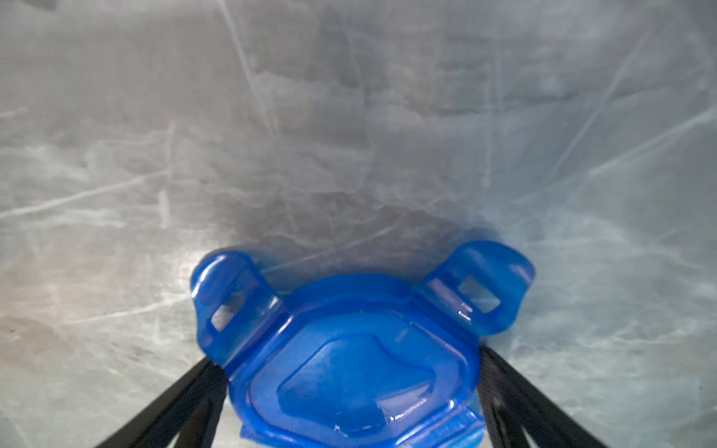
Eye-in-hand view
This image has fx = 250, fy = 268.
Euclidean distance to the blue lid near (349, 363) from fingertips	1.3 cm
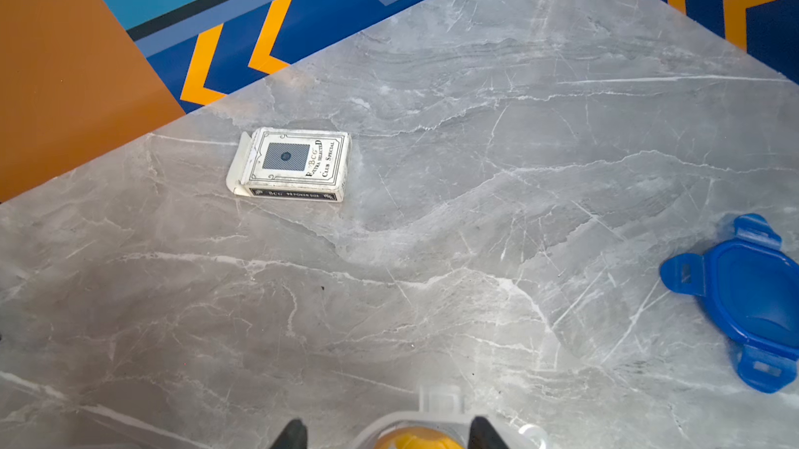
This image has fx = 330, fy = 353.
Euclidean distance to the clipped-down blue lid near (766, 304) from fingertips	31.2 cm
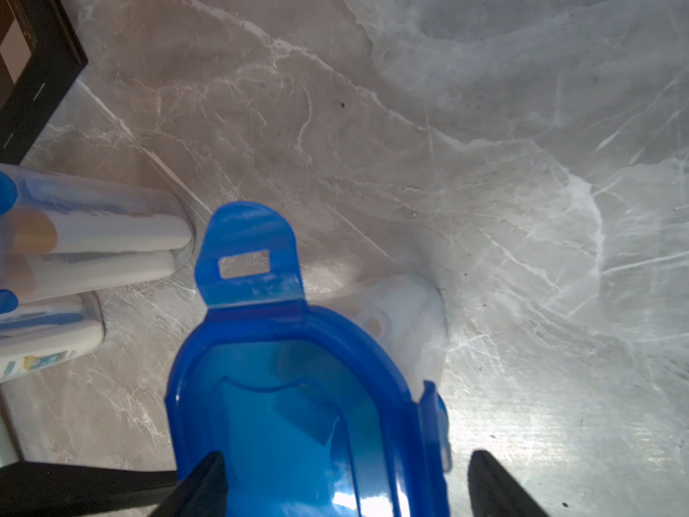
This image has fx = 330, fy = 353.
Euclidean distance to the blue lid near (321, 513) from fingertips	1.5 cm
